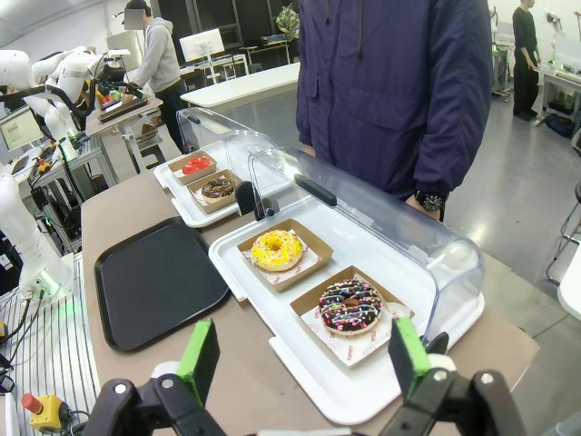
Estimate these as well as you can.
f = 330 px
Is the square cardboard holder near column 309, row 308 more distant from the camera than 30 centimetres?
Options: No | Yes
Yes
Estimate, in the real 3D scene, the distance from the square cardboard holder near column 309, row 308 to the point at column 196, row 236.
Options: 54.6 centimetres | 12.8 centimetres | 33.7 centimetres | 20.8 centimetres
33.7 centimetres
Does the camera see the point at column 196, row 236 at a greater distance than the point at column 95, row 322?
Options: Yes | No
Yes
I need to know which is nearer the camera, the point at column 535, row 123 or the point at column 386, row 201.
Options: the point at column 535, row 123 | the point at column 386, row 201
the point at column 386, row 201
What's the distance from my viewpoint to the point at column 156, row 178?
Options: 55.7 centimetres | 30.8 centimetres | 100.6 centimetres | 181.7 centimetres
100.6 centimetres
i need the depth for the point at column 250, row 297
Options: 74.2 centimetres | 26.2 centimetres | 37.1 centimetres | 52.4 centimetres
52.4 centimetres
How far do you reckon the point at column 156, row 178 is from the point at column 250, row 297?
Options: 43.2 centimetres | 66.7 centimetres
66.7 centimetres
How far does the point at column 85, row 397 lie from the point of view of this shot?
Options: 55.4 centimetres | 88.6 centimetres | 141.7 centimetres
55.4 centimetres
